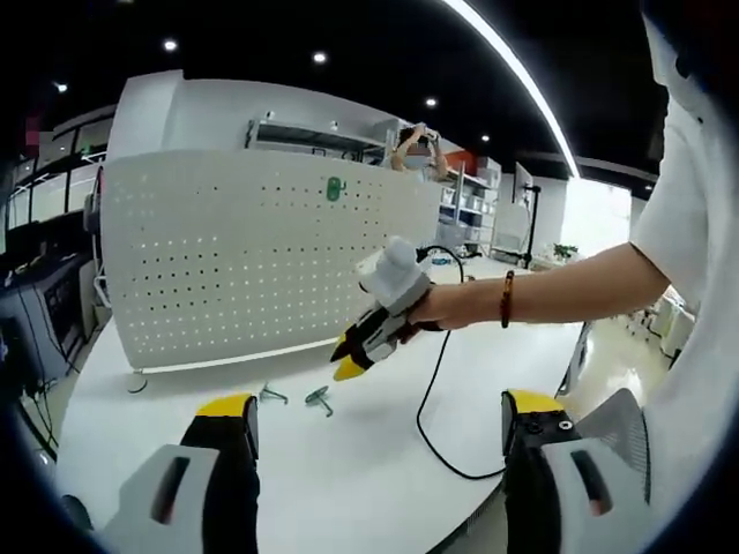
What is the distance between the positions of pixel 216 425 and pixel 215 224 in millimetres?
339

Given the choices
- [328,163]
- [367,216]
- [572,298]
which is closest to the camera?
[572,298]

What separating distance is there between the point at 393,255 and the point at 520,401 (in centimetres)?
19.8

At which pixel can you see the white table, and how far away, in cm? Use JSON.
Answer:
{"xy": [346, 472], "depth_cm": 22.4}

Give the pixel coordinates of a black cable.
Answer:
(420, 407)

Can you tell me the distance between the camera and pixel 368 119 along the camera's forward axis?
2.868 m

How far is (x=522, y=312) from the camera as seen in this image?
0.812 ft

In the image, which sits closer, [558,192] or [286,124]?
[286,124]

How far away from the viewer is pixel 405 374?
430mm

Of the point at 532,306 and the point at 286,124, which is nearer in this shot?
the point at 532,306

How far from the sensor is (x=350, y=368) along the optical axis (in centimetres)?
30.9

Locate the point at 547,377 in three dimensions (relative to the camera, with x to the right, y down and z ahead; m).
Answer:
(0.383, 0.211, 0.411)

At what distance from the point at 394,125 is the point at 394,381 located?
3.108m

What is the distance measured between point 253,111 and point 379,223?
2692 millimetres

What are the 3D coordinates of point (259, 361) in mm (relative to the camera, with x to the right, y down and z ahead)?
(-218, 148, 405)

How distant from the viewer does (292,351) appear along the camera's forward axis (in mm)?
458

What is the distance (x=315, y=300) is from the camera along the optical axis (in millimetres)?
462

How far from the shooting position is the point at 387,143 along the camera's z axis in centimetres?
246.8

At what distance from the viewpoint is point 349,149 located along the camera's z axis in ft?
9.119

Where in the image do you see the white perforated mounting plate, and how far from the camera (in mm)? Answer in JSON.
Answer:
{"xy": [232, 264], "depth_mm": 346}
